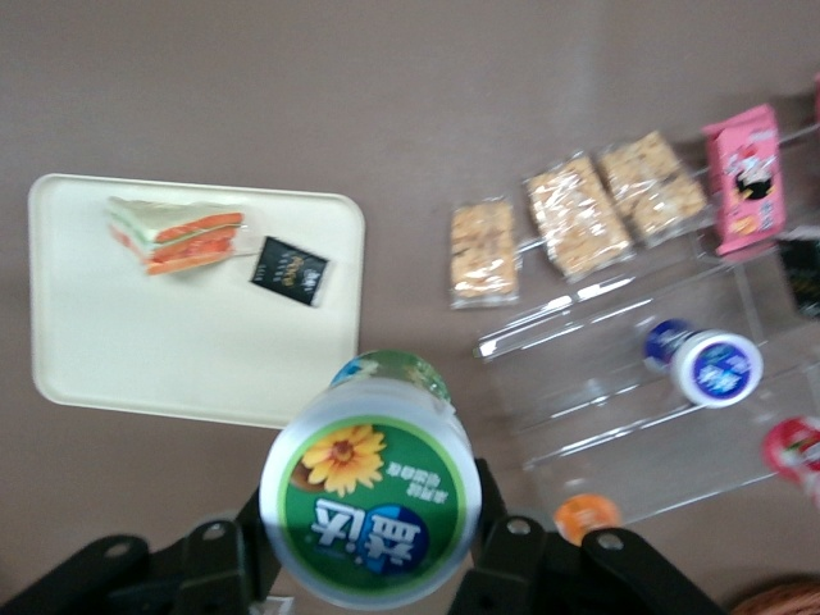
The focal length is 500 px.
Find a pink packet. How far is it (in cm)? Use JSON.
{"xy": [741, 144], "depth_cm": 43.2}
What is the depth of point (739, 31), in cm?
48.0
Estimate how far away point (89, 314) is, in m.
0.57
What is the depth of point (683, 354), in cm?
36.5
